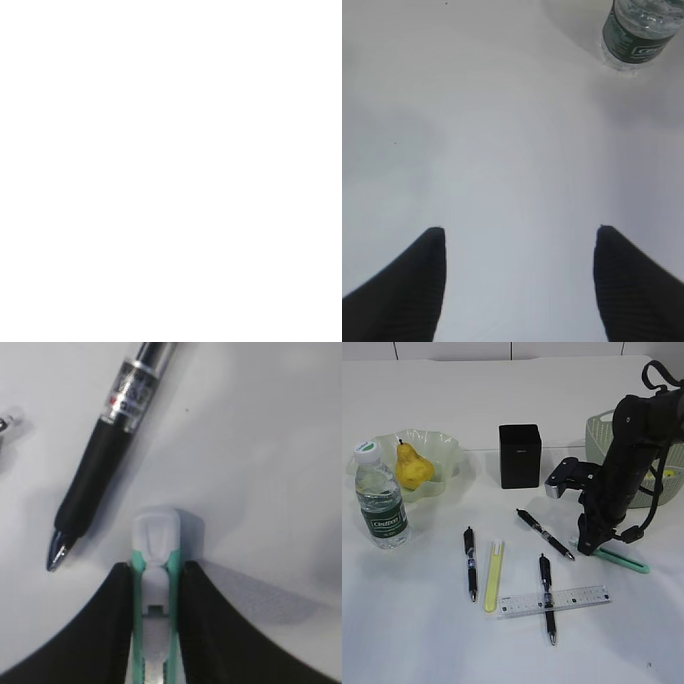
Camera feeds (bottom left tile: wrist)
What's the distance to the green knife located at (153, 548) from the camera position? Use millimeters.
About 108 millimeters.
Find the distance between the spot at (119, 460) and the green knife located at (153, 548). Use millimeters.
About 30 millimeters.
From the camera, how far is the spot at (71, 572)? Use millimeters.
About 124 millimeters.
What distance separates the spot at (50, 377) from the camera? Use millimeters.
About 110 millimeters.
